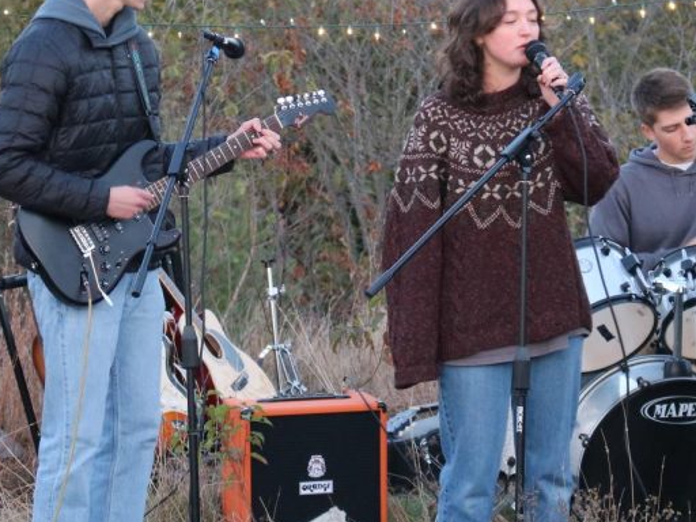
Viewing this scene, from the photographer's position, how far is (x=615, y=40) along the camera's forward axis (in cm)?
2667

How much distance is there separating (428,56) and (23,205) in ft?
44.9

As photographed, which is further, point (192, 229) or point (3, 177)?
point (192, 229)

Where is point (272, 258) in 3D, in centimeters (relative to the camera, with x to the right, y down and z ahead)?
(-43, -1, 2043)

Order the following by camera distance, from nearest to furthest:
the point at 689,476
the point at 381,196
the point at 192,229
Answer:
the point at 689,476 → the point at 192,229 → the point at 381,196

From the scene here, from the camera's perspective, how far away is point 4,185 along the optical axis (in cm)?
1011

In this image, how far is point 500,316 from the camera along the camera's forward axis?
10.2m

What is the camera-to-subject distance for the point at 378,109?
24736mm

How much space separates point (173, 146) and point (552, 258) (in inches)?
46.2

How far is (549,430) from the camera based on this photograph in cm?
1035

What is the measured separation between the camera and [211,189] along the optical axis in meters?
20.2

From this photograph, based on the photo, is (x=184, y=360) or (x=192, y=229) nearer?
(x=184, y=360)

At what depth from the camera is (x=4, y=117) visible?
33.4 ft

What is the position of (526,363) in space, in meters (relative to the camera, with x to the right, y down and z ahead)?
(0.48, 0.28, 9.62)

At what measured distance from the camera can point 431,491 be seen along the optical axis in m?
14.6

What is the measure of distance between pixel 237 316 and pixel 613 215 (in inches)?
209

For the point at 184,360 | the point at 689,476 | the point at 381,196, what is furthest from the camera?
the point at 381,196

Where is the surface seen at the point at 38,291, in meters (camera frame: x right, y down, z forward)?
(-0.91, 0.09, 10.46)

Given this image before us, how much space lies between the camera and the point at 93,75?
1043 centimetres

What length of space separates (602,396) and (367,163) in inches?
462

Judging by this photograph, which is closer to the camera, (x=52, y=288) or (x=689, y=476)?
(x=52, y=288)

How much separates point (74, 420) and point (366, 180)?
48.1 feet

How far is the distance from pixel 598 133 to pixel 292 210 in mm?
15888
